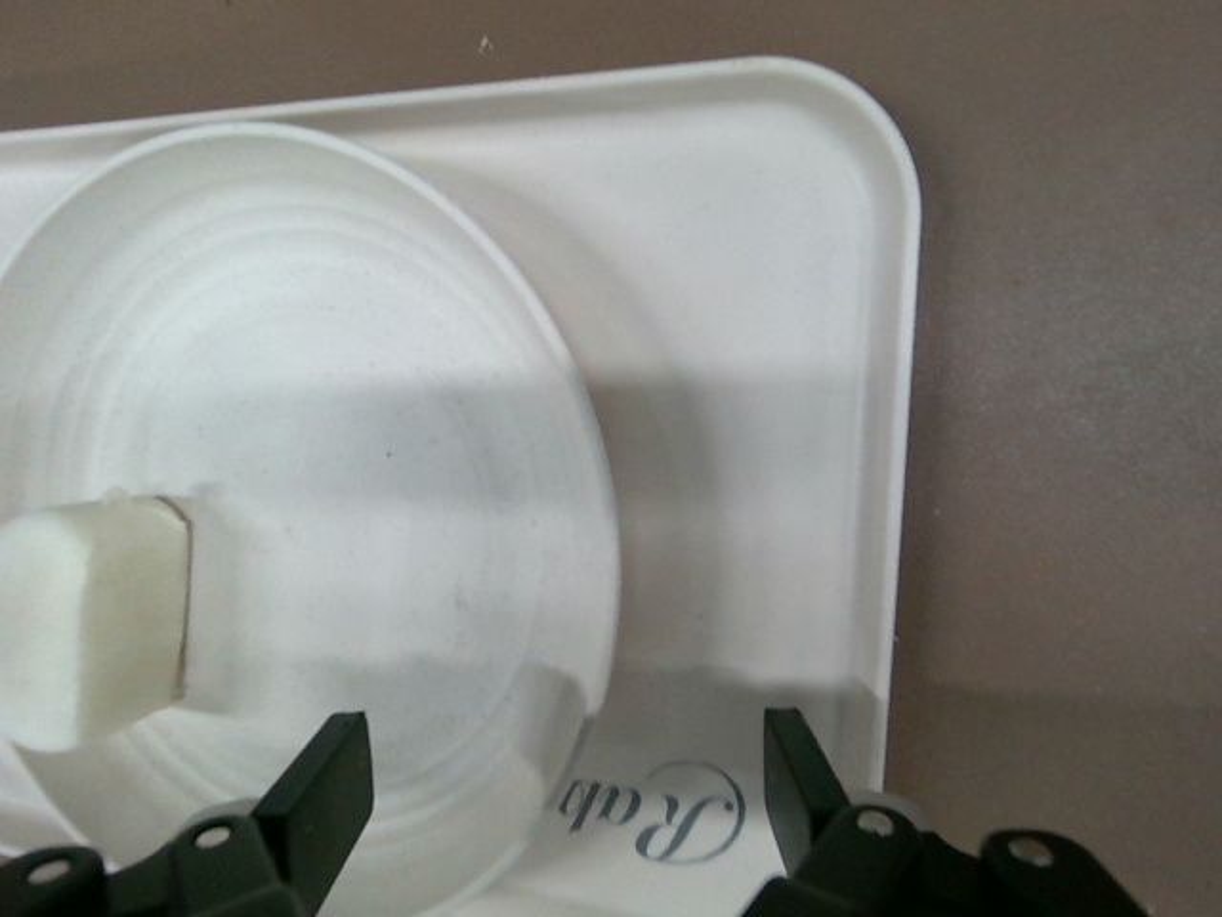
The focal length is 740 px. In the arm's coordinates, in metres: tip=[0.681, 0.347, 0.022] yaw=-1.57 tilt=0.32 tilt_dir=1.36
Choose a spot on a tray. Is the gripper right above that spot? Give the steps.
Tray: pixel (711, 220)
Going straight down, the gripper lands at: (597, 697)
Offset right in the image ≈ 0.030 m
Offset up in the image ≈ 0.113 m
Image right, in the arm's axes = (cos(yaw), sin(yaw)) = (cos(-1.57), sin(-1.57)) = (0.001, -1.000)
Image up, in the arm's axes = (-sin(yaw), cos(yaw)) = (1.000, 0.001)
Move = offset right * image right + offset up * image up = 0.030 * (0.001, -1.000) + 0.113 * (1.000, 0.001) = (0.113, -0.030) m
Target = tip + move = (0.681, 0.347) + (0.113, -0.030) = (0.794, 0.317) m
Distance to move = sqrt(0.113^2 + (-0.030)^2) = 0.117 m
Lined up (within 0.02 m)? 0.117 >= 0.02, so no
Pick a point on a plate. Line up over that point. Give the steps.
Plate: pixel (260, 329)
Going straight down, the gripper lands at: (597, 697)
Offset right in the image ≈ -0.096 m
Offset up in the image ≈ 0.096 m
Image right, in the arm's axes = (cos(yaw), sin(yaw)) = (cos(-1.57), sin(-1.57)) = (0.001, -1.000)
Image up, in the arm's axes = (-sin(yaw), cos(yaw)) = (1.000, 0.001)
Move = offset right * image right + offset up * image up = -0.096 * (0.001, -1.000) + 0.096 * (1.000, 0.001) = (0.096, 0.096) m
Target = tip + move = (0.681, 0.347) + (0.096, 0.096) = (0.777, 0.443) m
Distance to move = sqrt(0.096^2 + 0.096^2) = 0.136 m
Lined up before moving (within 0.02 m)? 0.136 >= 0.02, so no
